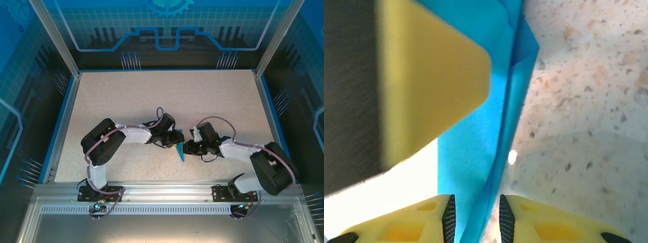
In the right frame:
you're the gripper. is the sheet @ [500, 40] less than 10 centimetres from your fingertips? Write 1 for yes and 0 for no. 1
